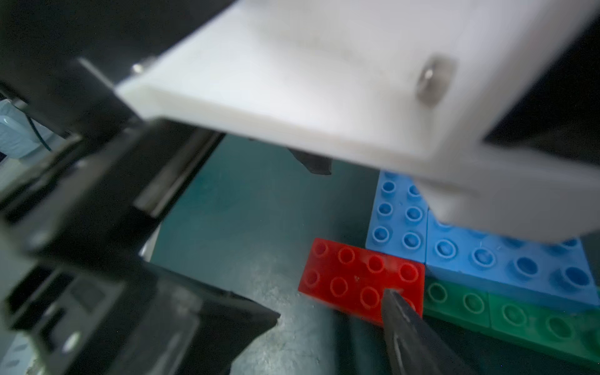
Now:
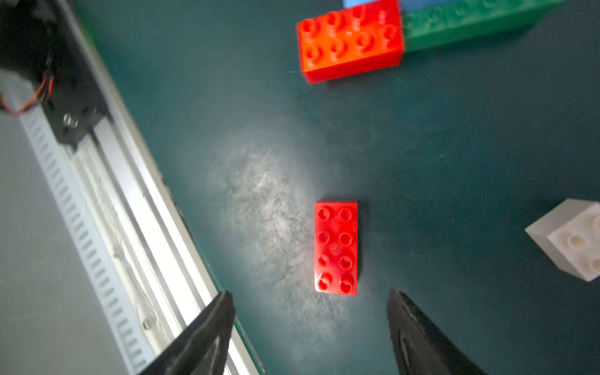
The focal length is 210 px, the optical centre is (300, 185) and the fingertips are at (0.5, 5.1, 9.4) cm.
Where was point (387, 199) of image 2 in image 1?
out of view
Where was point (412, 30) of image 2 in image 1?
[441, 306]
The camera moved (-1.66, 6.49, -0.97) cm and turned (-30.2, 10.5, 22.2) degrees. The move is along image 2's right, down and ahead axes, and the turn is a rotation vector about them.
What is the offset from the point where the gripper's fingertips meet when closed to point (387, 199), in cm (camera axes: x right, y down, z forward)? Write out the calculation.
Match in image 1: out of view, so can't triangulate
Depth ≈ 16.9 cm
Right of the camera ≈ 6.9 cm
Down from the camera ≈ 1.0 cm
Offset = (right, down, depth) - fingertips = (6.9, 1.0, 16.9) - (0.5, 5.1, 9.4) = (6.4, -4.1, 7.5) cm
Between the fingers? no
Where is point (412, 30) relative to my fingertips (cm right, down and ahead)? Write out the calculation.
Match in image 1: (441, 306)
Lens distortion: small, but non-square pixels can throw off triangulation
Depth ≈ 14.3 cm
Right of the camera ≈ 7.6 cm
Down from the camera ≈ -9.9 cm
Offset = (right, down, depth) - fingertips = (7.6, -9.9, 14.3) - (0.5, 5.1, 9.4) = (7.1, -15.0, 4.9) cm
Between the fingers? no
